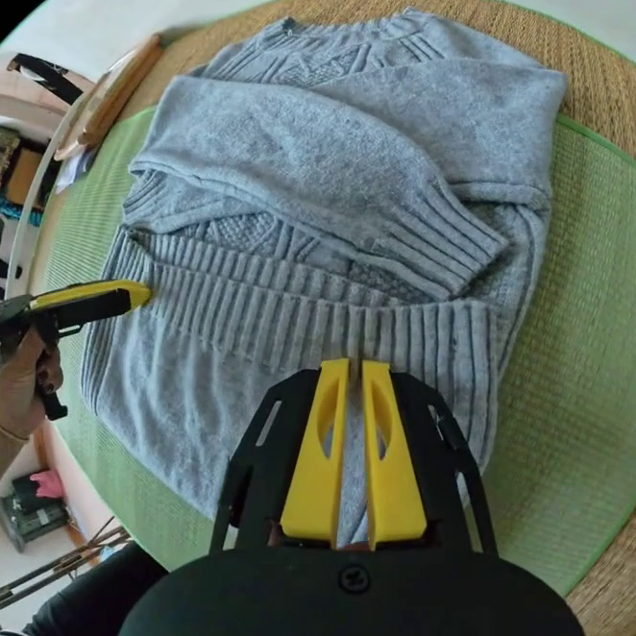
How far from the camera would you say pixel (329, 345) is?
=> 16.9 centimetres.
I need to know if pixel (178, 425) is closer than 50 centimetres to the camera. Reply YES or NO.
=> YES.
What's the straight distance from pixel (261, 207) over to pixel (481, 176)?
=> 14.8 centimetres.
